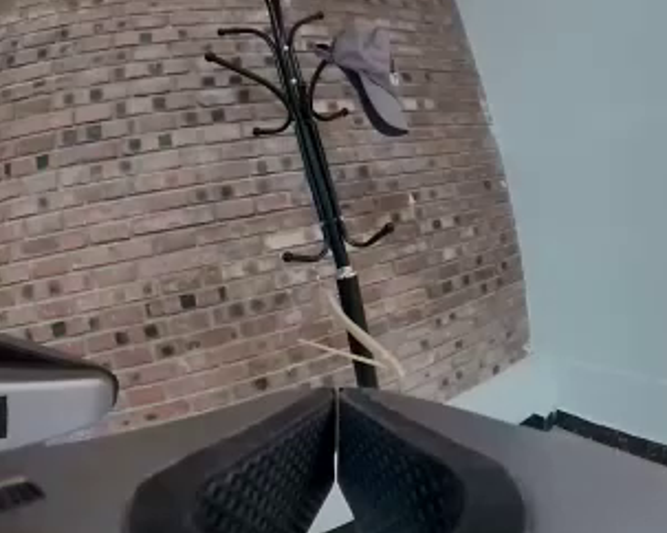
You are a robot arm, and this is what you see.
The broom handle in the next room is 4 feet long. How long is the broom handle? The broom handle is 4 feet long.
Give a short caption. A gripper faces a black coat stand with a cap on it, in front of a brick wall.
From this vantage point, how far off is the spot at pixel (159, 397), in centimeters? 89.7 cm
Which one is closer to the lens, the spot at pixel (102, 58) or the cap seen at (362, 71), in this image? The cap seen at (362, 71)
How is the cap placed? Hanging from a hook
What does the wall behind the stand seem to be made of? It seems to be made of brick.
